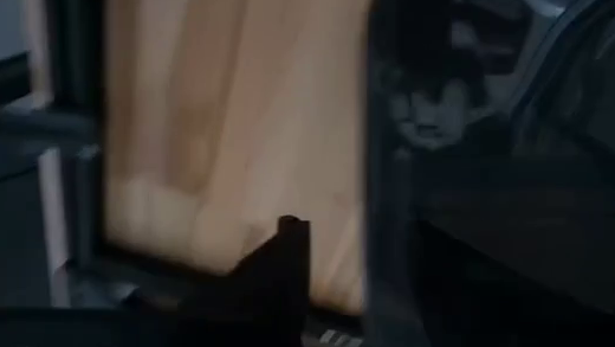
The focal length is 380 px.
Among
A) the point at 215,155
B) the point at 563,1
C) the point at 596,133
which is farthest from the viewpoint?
the point at 215,155

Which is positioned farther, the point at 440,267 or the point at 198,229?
the point at 198,229

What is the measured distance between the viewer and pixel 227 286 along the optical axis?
0.067 meters

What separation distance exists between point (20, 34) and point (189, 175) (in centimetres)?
11.0

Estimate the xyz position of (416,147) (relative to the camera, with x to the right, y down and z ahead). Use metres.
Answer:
(0.054, -0.013, 0.185)

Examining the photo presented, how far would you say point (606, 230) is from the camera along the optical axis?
183 millimetres

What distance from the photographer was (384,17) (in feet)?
0.548

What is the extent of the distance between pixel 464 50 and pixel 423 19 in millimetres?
22

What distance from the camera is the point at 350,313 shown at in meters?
0.286

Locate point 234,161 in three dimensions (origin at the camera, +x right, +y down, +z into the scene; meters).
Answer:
(-0.043, -0.007, 0.230)

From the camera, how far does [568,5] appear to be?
0.477 ft

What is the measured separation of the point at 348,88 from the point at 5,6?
174 millimetres

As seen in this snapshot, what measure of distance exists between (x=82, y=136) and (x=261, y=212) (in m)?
0.109

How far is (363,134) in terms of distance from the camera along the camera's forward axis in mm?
207

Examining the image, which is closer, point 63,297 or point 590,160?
point 590,160

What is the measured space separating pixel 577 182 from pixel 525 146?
33 mm

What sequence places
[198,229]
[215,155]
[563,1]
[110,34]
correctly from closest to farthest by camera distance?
1. [563,1]
2. [110,34]
3. [215,155]
4. [198,229]

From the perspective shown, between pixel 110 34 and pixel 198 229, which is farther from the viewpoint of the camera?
pixel 198 229

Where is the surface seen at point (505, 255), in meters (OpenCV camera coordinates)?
(0.104, 0.043, 0.195)

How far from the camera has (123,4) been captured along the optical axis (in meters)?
0.192

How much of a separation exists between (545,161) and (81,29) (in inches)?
9.18

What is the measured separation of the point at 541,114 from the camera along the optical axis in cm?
16.6

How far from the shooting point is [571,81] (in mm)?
158
